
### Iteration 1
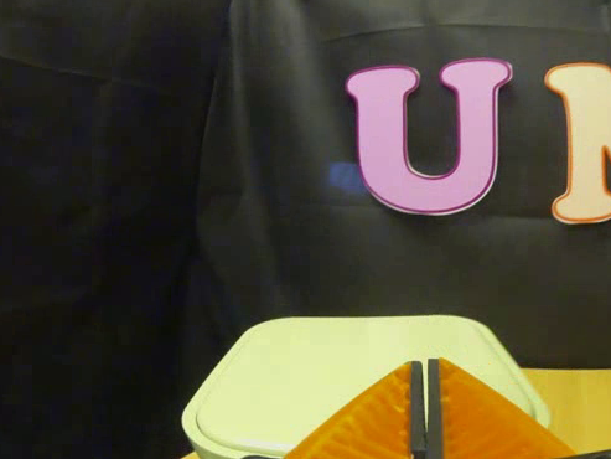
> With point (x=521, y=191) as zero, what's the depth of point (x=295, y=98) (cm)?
21.1
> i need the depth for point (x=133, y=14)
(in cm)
56.2
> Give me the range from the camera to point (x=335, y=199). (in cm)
77.6

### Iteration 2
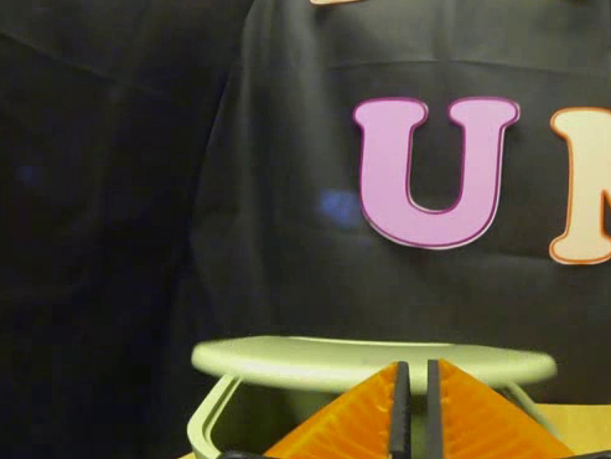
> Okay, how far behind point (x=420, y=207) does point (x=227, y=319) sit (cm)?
23.0
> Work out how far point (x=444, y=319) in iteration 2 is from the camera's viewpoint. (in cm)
67.4

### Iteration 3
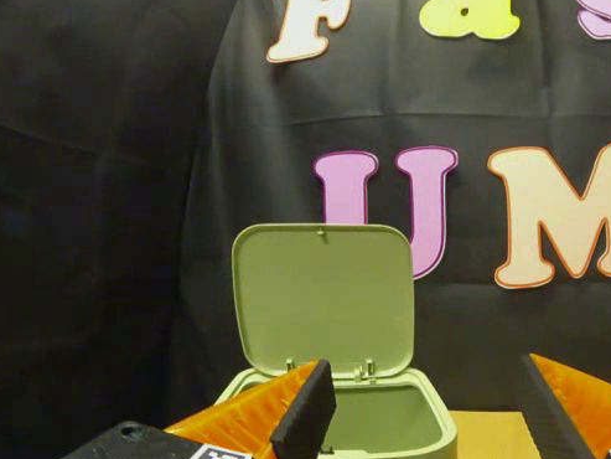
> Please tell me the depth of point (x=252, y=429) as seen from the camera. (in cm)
10.7
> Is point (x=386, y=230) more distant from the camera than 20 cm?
yes
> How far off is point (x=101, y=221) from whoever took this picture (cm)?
68.5
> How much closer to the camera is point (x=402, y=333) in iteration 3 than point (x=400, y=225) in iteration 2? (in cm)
29.2
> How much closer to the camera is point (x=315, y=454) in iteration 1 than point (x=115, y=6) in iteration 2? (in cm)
41.0
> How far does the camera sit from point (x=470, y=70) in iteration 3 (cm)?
68.9
